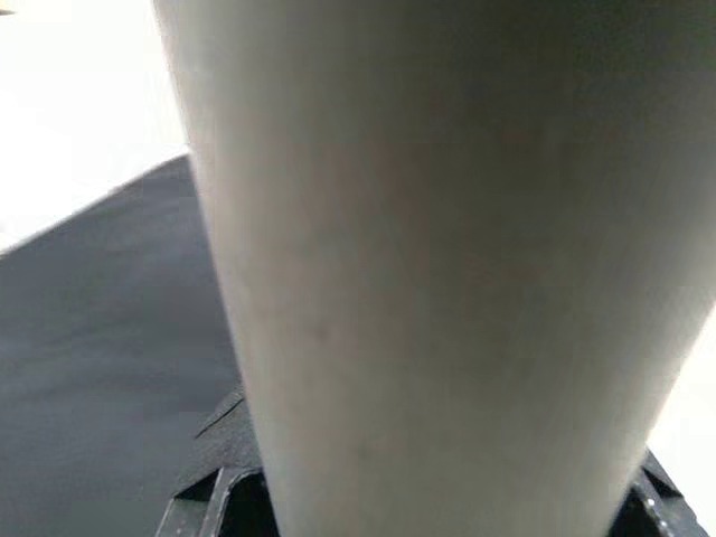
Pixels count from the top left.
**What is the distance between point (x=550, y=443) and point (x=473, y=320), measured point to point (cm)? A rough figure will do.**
Just about 2 centimetres.

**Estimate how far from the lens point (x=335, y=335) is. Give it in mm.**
It's roughly 49 millimetres from the lens.

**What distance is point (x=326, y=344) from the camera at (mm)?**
Roughly 50 millimetres.

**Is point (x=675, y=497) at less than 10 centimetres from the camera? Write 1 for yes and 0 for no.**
1

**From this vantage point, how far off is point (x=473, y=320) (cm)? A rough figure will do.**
5 centimetres.

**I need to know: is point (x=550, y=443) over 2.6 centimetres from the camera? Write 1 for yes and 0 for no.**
1

